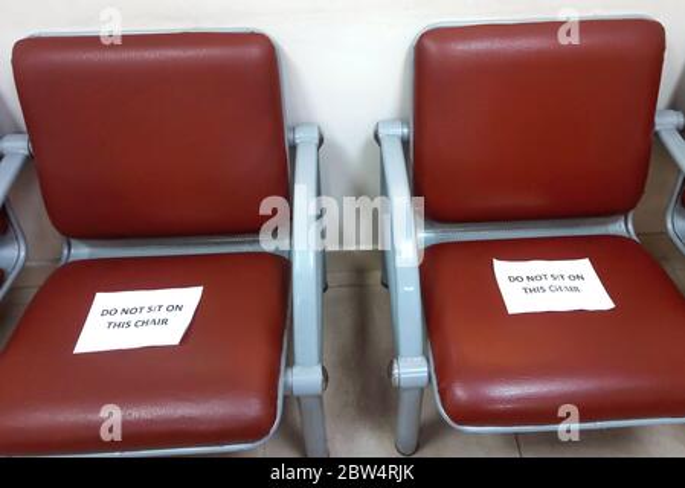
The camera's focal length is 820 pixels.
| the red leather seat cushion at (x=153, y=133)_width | 1.4 feet |
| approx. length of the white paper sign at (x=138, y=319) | 0.7 feet |
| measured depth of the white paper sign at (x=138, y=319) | 4.3 feet |
